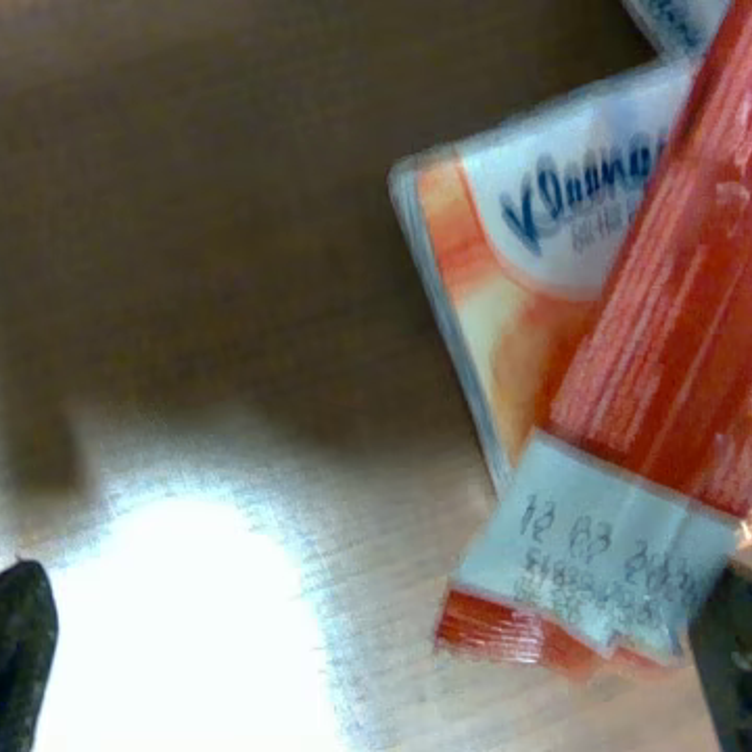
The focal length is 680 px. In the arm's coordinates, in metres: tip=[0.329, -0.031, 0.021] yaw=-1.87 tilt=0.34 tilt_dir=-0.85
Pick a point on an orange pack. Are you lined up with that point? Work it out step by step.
Orange pack: at (483, 230)
Spot straight below the gripper: (330, 537)
Error right in the picture: about 0.017 m
Error up in the picture: about 0.054 m
Picture right, in the arm's axes = (cos(yaw), sin(yaw)) = (cos(-1.87), sin(-1.87)) = (-0.295, -0.956)
Picture up, in the arm's axes = (-sin(yaw), cos(yaw)) = (0.956, -0.295)
Move = error right * picture right + error up * picture up = 0.017 * (-0.295, -0.956) + 0.054 * (0.956, -0.295) = (0.047, -0.032) m
Goal = tip + move = (0.329, -0.031) + (0.047, -0.032) = (0.376, -0.063) m
Length of the move = sqrt(0.047^2 + (-0.032)^2) = 0.057 m
Lined up (within 0.02 m)? 0.057 >= 0.02, so no
